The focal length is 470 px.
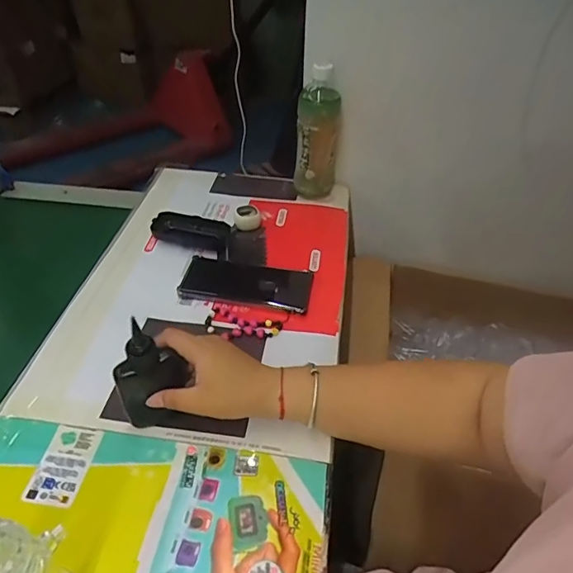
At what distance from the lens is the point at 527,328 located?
0.880 meters

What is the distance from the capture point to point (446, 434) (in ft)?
1.369

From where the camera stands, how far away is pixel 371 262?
81.5 cm

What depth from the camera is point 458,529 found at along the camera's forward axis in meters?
0.630

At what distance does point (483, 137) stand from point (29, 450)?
605 mm

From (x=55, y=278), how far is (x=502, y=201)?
753 millimetres

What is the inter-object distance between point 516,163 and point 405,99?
21.2 cm

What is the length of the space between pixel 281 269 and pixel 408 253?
0.457 m

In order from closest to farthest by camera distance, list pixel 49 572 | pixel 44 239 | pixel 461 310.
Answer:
pixel 49 572 → pixel 44 239 → pixel 461 310

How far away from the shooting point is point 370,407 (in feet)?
1.419

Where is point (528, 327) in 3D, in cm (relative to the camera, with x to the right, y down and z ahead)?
(44.8, 7.6, 87.9)

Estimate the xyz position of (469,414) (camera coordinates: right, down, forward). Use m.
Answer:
(0.158, 0.110, 0.409)

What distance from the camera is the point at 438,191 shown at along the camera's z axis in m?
0.774

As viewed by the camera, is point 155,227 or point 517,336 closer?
point 155,227

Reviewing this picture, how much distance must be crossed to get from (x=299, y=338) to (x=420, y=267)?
0.378 metres

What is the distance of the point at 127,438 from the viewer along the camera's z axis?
0.458 metres

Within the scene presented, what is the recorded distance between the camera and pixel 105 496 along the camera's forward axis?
0.419 meters

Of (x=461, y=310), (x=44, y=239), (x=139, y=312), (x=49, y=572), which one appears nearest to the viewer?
(x=49, y=572)

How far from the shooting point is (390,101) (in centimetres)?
59.5

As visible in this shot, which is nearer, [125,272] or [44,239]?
[125,272]

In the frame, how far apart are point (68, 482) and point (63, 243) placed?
492mm

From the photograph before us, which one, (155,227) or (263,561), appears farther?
(155,227)

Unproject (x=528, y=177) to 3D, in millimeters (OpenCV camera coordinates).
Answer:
(361, -163, 706)
